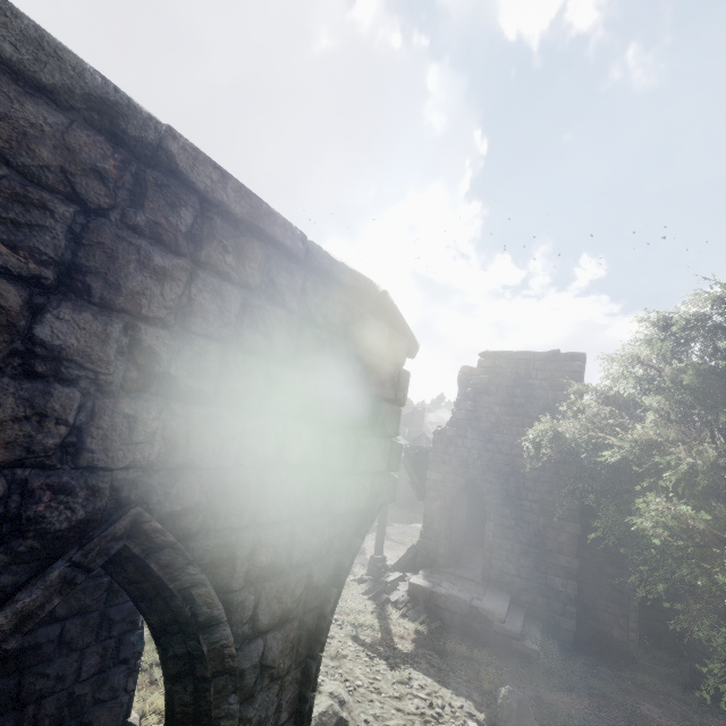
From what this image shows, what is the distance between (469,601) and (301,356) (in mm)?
13536

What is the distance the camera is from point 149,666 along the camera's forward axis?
752cm

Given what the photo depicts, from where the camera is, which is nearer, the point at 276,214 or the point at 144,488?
the point at 144,488

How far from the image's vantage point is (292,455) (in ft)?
9.84

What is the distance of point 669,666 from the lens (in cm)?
1341

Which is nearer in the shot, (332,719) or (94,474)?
(94,474)

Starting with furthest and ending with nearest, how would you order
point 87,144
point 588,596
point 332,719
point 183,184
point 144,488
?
point 588,596
point 332,719
point 183,184
point 144,488
point 87,144

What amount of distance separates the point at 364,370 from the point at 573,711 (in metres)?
11.8

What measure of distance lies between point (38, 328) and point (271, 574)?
231cm

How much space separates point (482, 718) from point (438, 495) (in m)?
8.40

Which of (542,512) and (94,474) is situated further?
(542,512)

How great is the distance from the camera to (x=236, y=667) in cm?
248

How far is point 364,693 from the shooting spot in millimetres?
8148

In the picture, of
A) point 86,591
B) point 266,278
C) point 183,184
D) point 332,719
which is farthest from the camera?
point 332,719

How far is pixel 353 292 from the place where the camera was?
3629 millimetres

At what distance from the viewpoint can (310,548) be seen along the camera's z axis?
3.22 m

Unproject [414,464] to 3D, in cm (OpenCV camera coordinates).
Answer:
(263, 517, 1848)

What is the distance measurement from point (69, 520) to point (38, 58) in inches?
81.8

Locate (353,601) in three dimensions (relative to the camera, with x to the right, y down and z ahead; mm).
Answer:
(-352, 8706, 13234)

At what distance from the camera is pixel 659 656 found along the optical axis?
1404cm

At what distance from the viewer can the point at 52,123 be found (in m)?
1.65

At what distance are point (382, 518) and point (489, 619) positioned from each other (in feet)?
17.0

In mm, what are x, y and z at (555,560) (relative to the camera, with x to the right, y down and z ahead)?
(7287, 7502, 13758)
